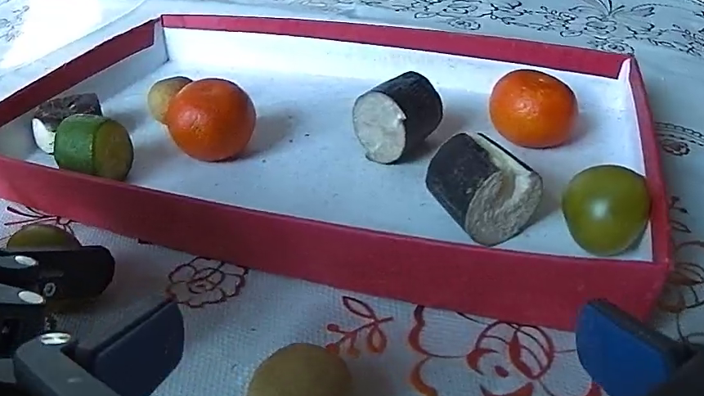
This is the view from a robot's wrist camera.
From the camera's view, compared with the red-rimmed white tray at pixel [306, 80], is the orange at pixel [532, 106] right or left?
right
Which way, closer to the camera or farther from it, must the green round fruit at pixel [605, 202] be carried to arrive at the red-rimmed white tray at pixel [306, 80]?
farther
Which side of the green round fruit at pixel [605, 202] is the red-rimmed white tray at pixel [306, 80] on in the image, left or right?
left
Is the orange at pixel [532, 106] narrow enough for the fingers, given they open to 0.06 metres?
yes
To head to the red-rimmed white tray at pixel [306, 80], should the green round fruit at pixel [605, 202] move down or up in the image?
up
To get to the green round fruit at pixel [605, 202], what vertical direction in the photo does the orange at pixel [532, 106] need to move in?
down
